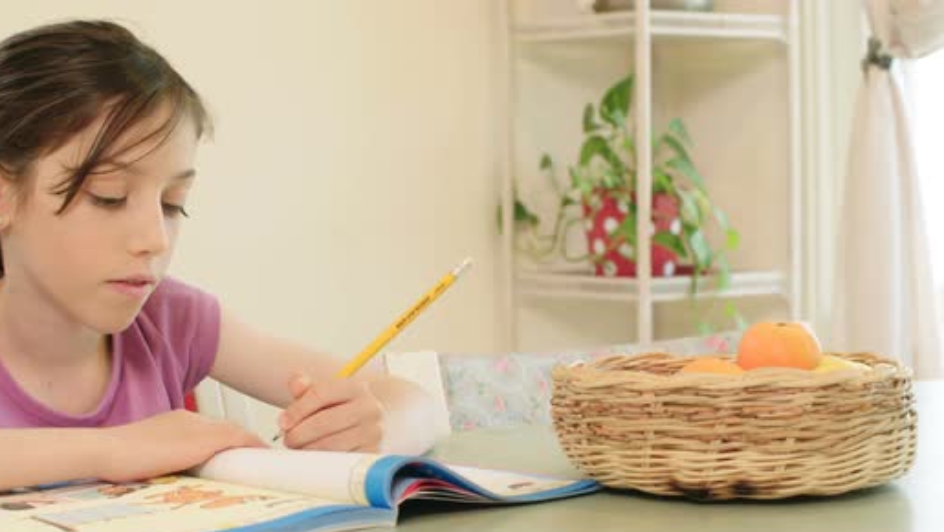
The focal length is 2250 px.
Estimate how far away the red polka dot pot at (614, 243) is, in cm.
292.9
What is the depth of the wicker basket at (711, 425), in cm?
139.3
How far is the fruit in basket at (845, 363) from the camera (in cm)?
150.4
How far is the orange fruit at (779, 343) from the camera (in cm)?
150.5
